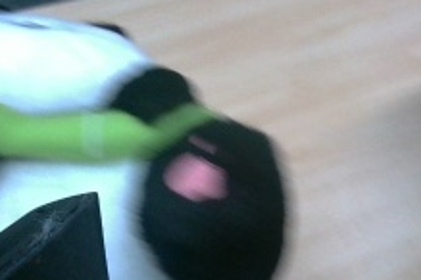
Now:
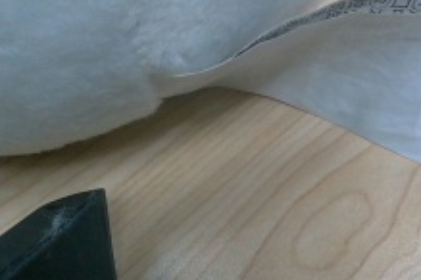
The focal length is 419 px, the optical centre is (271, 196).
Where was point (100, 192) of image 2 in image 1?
on the gripper
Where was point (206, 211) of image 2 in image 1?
out of view
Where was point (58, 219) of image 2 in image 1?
on the gripper
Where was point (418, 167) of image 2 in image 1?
out of view
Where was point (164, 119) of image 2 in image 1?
out of view
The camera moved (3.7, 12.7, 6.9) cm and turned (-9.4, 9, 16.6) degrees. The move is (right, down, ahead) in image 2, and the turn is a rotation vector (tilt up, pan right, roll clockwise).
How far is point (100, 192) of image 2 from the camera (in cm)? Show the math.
Same point in image 1: it moves with the camera, so can't triangulate
Estimated depth ≈ 8.3 cm
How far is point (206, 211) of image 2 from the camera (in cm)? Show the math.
Same point in image 1: out of view, so can't triangulate
Estimated depth ≈ 10.5 cm
